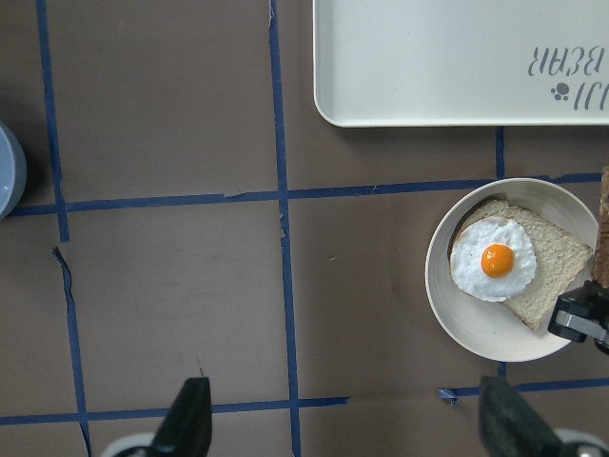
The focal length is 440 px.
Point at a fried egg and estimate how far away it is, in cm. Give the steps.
Position in the image: (493, 262)
Edge pixels: (452, 276), (531, 243)
Apparent span = sqrt((531 - 452)^2 + (276 - 243)^2) = 86 px
Physical span ≈ 9.0 cm
Distance from the camera = focal length * physical span / apparent span = 440 * 9.0 / 86 = 46.0 cm
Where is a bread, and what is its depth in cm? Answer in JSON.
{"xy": [563, 256], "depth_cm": 47.3}
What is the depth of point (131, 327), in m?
0.493
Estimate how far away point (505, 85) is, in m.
0.476
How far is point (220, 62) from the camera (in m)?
0.469
